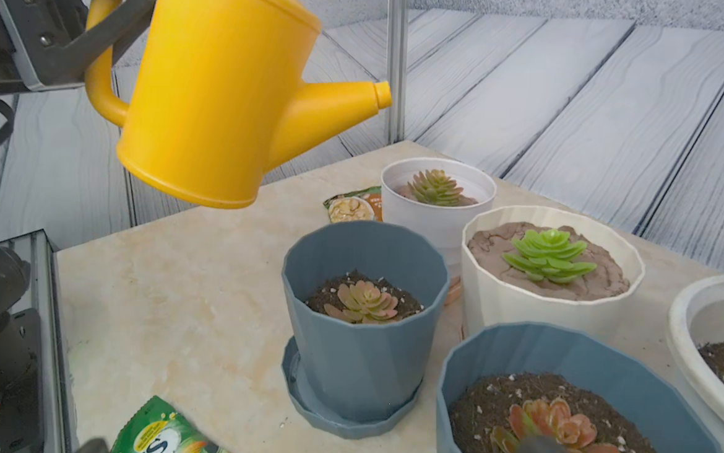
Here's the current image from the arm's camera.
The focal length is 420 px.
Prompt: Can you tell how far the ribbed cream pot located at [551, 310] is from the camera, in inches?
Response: The depth of the ribbed cream pot located at [551, 310] is 12in.

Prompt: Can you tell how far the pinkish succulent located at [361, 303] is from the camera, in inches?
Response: The depth of the pinkish succulent located at [361, 303] is 14in.

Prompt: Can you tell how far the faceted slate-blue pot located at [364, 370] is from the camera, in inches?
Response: The depth of the faceted slate-blue pot located at [364, 370] is 13in.

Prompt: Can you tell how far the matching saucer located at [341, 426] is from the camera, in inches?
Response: The depth of the matching saucer located at [341, 426] is 14in.

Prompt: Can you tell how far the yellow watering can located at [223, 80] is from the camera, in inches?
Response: The depth of the yellow watering can located at [223, 80] is 8in.

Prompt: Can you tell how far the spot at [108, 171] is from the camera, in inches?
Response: The depth of the spot at [108, 171] is 25in.

